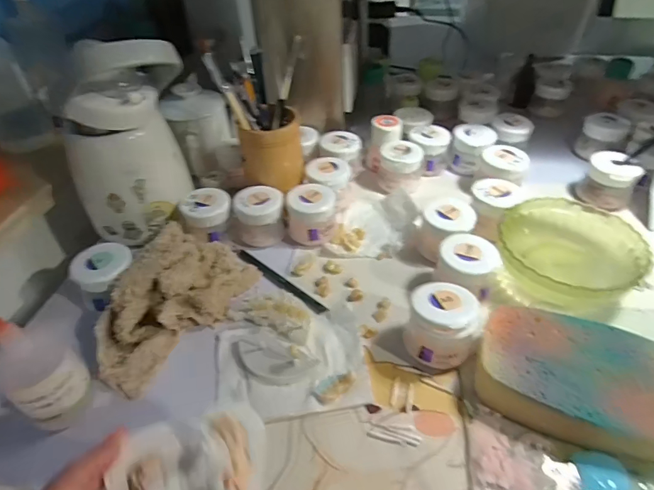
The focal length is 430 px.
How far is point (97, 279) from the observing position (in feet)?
1.237

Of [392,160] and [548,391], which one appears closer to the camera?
[548,391]

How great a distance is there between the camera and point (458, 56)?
76.9 cm

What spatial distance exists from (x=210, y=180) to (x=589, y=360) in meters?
0.425

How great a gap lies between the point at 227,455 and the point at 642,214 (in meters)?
0.495

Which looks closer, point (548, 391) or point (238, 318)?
point (548, 391)

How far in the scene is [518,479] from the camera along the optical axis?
0.940 ft

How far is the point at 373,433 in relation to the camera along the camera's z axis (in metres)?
0.313

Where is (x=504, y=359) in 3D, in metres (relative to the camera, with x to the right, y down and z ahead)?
(0.129, 0.083, 0.315)

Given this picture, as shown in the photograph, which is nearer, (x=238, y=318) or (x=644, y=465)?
(x=644, y=465)

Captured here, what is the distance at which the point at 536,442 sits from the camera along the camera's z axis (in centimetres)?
30.2

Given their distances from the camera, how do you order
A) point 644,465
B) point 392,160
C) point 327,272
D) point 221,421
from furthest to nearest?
point 392,160 > point 327,272 > point 644,465 > point 221,421

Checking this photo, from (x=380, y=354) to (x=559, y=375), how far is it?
13.3cm

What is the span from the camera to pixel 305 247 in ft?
1.514

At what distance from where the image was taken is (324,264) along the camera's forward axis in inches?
17.47

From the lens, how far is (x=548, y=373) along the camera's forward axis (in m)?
0.306

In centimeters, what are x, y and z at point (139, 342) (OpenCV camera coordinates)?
(-16.1, 8.3, 37.2)

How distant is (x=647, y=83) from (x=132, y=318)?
76.2 centimetres

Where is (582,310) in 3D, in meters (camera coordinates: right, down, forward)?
(0.218, 0.055, 0.370)

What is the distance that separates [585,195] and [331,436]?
0.403 m

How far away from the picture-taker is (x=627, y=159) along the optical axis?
48.2cm

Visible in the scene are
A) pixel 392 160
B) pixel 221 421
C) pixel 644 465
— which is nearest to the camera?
pixel 221 421

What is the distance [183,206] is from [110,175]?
0.074 m
